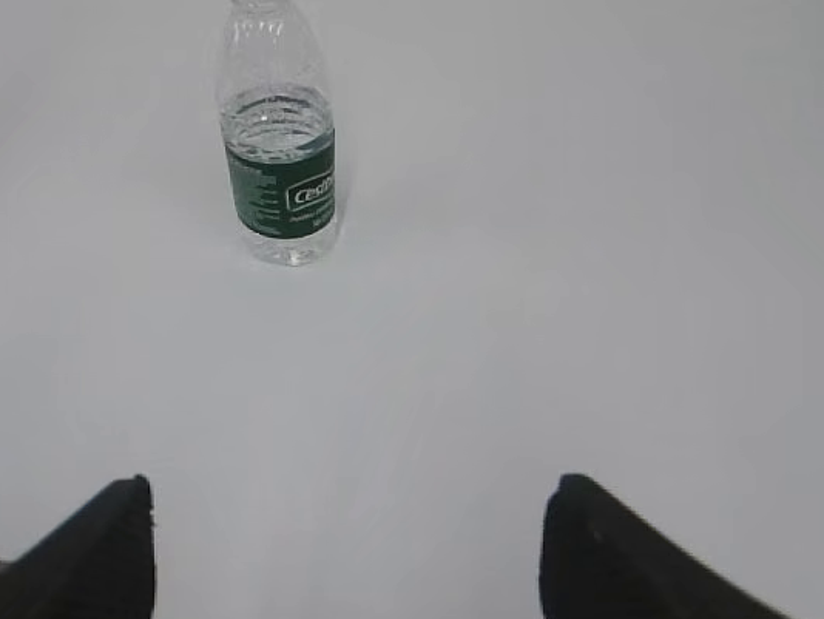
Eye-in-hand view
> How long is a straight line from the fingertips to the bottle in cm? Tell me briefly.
Straight-line range from the fingertips to the bottle: 30.0 centimeters.
